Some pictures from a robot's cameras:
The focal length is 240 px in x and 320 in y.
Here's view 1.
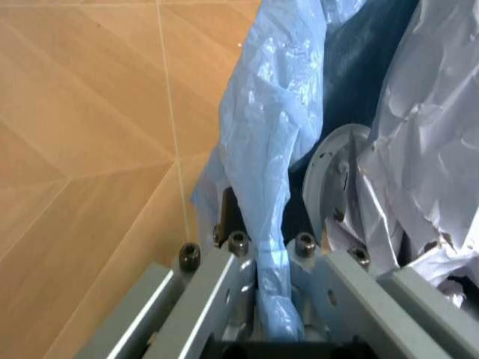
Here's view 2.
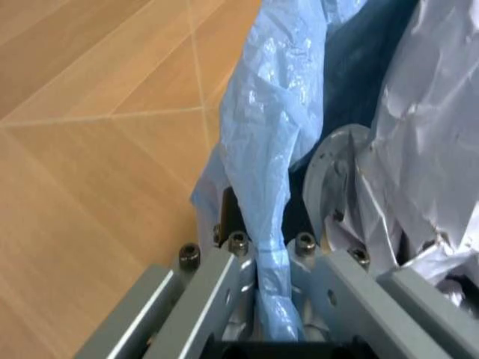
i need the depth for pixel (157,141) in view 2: 21.1in
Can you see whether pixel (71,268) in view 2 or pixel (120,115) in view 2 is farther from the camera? pixel (120,115) in view 2
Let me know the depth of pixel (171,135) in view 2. 21.6in
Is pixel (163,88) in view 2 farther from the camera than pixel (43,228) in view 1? yes
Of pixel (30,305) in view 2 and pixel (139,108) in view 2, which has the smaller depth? pixel (30,305) in view 2
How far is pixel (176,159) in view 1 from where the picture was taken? 20.9in
